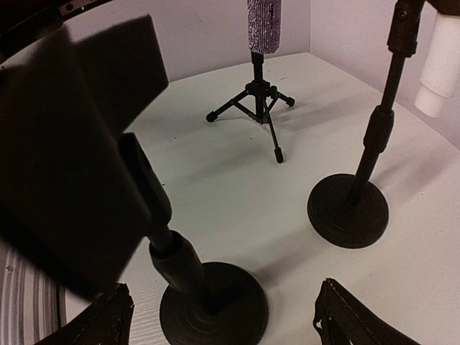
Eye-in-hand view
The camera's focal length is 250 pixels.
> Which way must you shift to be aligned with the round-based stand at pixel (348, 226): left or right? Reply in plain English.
Easy: right.
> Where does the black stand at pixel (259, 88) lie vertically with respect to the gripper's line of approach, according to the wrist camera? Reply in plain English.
Moving 0.042 meters up aligns it.
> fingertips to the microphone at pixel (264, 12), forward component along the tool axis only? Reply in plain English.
0.220 meters.
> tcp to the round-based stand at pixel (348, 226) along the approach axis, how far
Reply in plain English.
Roughly 0.142 meters ahead of the tips.
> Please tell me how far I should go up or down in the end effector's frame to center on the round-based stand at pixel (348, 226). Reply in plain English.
Go 0.083 meters down.
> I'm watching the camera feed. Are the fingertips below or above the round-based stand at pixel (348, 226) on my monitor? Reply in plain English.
In the photo, the fingertips are below the round-based stand at pixel (348, 226).
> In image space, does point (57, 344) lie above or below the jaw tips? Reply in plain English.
Point (57, 344) appears below the jaw tips in the image.
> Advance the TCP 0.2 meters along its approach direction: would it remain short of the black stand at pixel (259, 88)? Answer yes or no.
yes
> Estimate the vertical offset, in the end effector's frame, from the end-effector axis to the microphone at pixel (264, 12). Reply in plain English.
0.143 meters up relative to the gripper axis.
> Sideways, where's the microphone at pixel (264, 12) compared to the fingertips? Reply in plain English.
Maybe 0.046 meters right.
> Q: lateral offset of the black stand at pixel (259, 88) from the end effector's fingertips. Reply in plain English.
Probably 0.060 meters right.
